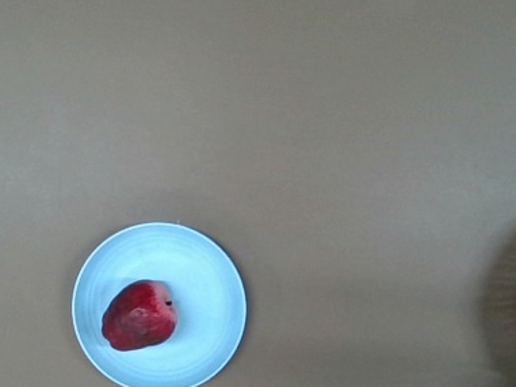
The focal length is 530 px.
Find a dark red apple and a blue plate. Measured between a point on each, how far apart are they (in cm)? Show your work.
Dark red apple: pixel (138, 320), depth ≈ 55.9 cm
Blue plate: pixel (172, 255), depth ≈ 61.2 cm
Offset in the image plane ≈ 7.7 cm
Depth offset = 61.2 − 55.9 = 5.3 cm
Distance = √(offset in the image plane² + depth offset²) = √(7.7² + 5.3²) = 9.3 cm
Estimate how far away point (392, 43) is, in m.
0.60
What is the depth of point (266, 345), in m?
0.63
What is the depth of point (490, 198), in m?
0.62
